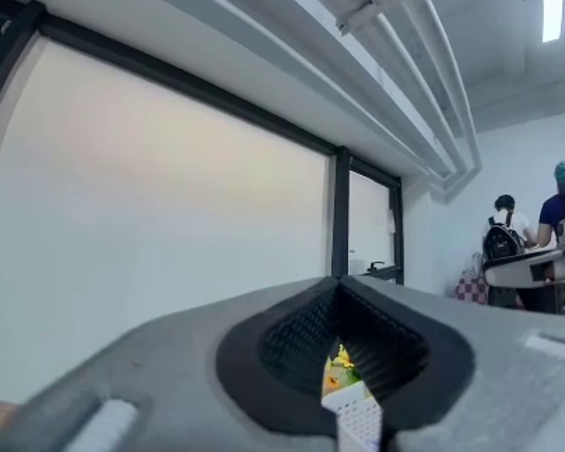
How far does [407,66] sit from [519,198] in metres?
2.231

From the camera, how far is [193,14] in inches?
16.91

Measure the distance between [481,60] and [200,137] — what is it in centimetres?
292.3

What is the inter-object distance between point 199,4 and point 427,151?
1927mm

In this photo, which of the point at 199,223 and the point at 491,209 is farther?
the point at 491,209

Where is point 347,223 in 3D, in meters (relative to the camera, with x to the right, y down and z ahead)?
(0.395, -0.009, 1.261)

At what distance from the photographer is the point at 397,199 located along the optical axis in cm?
170.3

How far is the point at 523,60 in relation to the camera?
2.839ft

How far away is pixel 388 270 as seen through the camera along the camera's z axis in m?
1.569

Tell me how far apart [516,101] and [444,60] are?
2.319 meters

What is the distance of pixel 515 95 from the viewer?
47.99 inches

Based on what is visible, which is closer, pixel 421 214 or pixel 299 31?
pixel 299 31

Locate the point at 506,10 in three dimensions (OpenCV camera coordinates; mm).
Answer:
(1880, -1850, 514)

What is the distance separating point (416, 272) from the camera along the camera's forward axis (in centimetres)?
161.0

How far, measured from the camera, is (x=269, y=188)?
1037 millimetres

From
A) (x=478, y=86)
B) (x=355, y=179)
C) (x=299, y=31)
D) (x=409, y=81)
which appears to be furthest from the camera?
(x=478, y=86)

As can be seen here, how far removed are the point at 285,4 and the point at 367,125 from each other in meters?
0.692

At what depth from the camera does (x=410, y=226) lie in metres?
1.657

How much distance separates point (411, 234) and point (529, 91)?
2483 millimetres

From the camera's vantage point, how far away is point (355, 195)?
1381 millimetres

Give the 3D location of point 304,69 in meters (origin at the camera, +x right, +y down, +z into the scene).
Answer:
(0.056, -0.616, 0.691)

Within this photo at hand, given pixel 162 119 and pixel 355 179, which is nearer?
pixel 162 119

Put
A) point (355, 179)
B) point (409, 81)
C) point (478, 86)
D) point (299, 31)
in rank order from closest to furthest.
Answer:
point (299, 31), point (409, 81), point (355, 179), point (478, 86)
